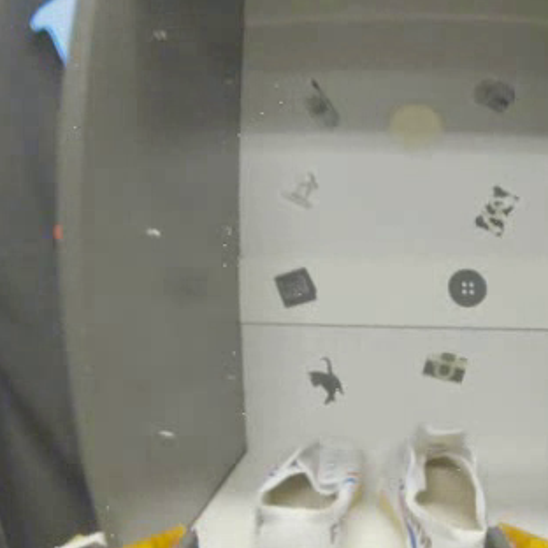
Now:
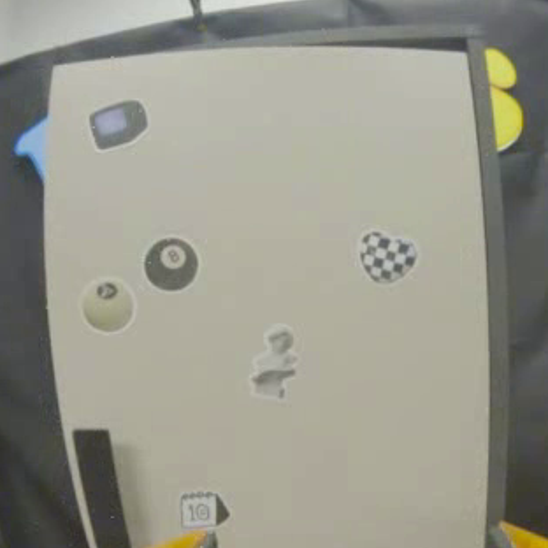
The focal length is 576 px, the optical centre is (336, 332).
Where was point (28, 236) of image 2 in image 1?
[39, 116]
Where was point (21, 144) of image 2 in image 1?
[38, 19]
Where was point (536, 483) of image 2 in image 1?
out of view
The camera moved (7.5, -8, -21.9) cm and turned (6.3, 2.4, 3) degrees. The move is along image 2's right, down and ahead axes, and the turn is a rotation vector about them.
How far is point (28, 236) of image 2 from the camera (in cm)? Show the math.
In image 1: (39, 116)
Lens distortion: too large to triangulate
Depth by eye ≈ 110.7 cm
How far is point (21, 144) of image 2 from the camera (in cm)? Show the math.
In image 1: (38, 19)
Lens distortion: too large to triangulate
Depth by eye ≈ 114.4 cm
